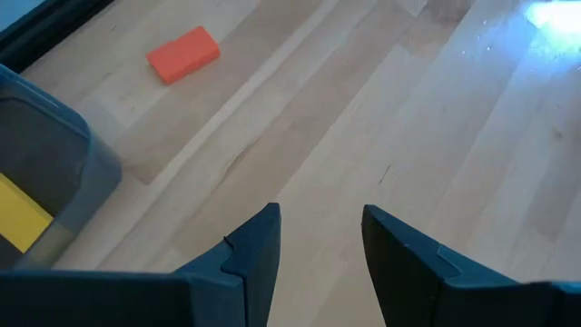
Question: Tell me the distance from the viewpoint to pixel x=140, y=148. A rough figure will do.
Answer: 26 cm

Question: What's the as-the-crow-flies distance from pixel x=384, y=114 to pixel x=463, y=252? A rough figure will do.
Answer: 17 cm

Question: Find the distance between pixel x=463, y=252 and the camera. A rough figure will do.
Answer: 30 cm

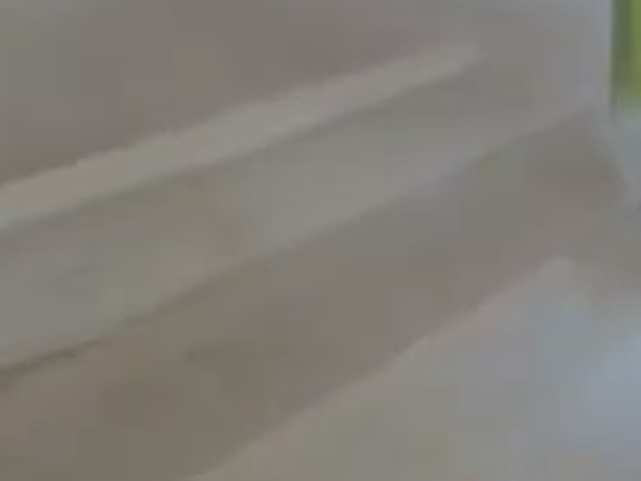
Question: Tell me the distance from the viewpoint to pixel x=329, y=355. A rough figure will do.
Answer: 32 cm

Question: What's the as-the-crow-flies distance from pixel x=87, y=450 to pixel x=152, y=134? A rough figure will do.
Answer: 9 cm

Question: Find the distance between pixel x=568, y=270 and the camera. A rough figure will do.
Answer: 39 cm

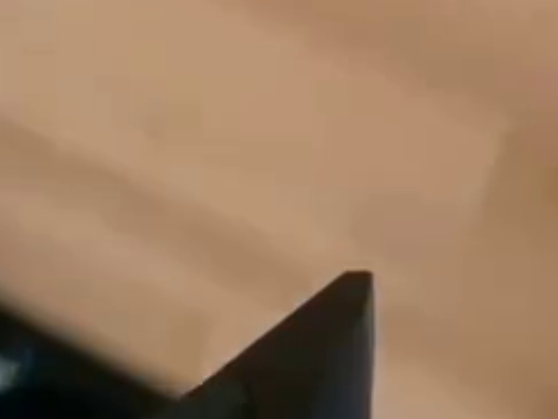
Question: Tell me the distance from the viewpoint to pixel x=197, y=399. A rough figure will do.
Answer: 7 cm

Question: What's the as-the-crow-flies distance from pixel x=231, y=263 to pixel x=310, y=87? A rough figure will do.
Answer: 9 cm

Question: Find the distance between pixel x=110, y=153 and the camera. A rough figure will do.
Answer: 36 cm

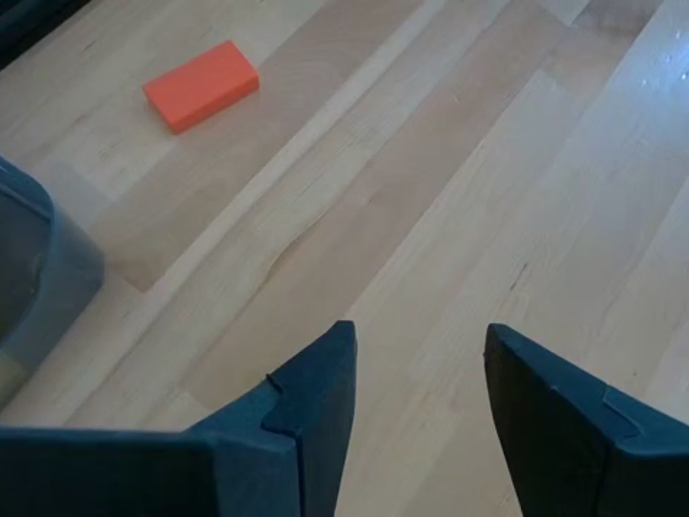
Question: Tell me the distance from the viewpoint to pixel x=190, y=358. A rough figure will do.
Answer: 26 cm

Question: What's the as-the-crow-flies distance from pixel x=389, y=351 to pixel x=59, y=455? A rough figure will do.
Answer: 25 cm

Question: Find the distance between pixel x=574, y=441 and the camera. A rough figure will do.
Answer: 6 cm

